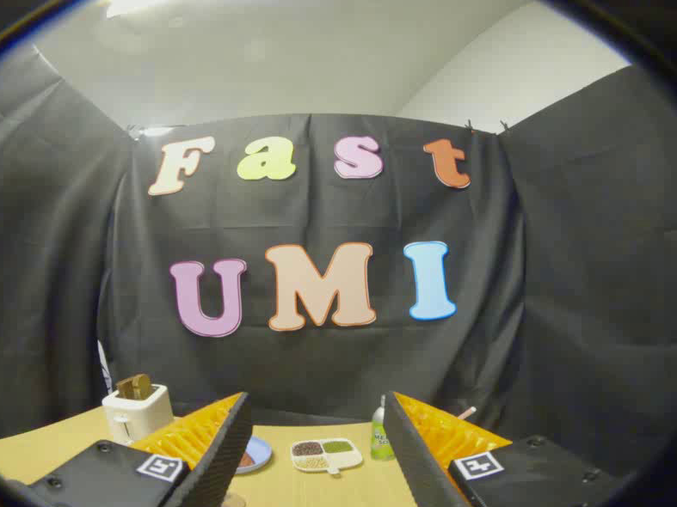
### Looking at this photo, is the point at (292, 81) or the point at (375, 399) farther from where the picture was taken?
The point at (292, 81)

### Check which of the point at (365, 387) and the point at (267, 83) is farther from the camera.
The point at (267, 83)

### Has the point at (524, 180) got more than 200 centimetres of space between it and the camera?
Nope

### How long would a straight line from the point at (365, 387) to the point at (267, 83) be? No need to be exact. Write numbers in words.
Two hundred thirty-three centimetres

